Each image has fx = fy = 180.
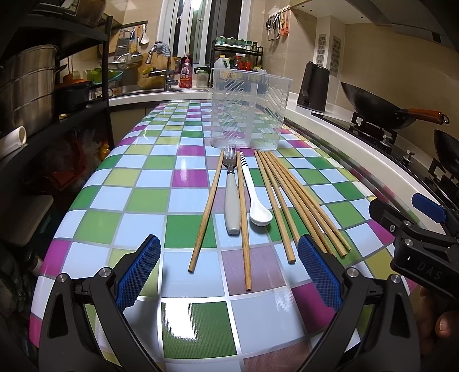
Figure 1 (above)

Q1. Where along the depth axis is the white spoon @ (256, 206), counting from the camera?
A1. 190 mm.

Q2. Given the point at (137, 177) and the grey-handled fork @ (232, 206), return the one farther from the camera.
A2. The point at (137, 177).

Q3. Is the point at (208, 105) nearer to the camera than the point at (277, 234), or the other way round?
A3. The point at (277, 234).

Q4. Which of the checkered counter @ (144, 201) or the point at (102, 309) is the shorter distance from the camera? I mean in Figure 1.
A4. The point at (102, 309).

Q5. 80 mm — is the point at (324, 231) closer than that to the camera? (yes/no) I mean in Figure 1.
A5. No.

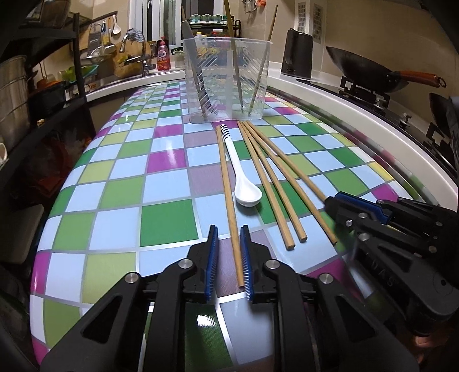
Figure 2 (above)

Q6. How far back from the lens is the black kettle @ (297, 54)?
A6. 588 mm.

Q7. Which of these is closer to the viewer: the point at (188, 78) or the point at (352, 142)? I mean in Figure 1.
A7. The point at (352, 142).

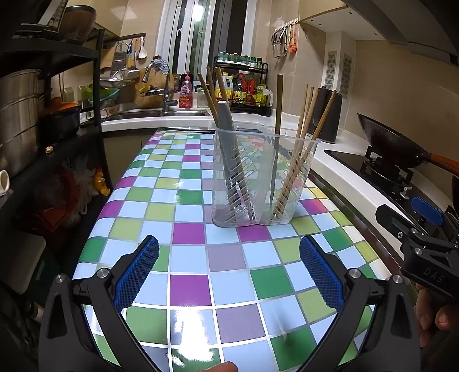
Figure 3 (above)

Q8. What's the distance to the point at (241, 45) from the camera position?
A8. 1118 mm.

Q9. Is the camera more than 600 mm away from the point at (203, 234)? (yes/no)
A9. No.

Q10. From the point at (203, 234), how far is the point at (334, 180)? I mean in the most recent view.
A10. 344 mm.

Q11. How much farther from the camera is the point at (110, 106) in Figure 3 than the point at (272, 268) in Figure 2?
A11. 872 mm.

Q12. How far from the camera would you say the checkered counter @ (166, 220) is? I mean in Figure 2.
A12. 139 mm.

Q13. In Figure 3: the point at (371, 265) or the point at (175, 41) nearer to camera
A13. The point at (371, 265).

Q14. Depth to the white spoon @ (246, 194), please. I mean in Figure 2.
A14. 146 mm.

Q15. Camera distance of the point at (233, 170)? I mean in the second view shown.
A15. 191 mm.

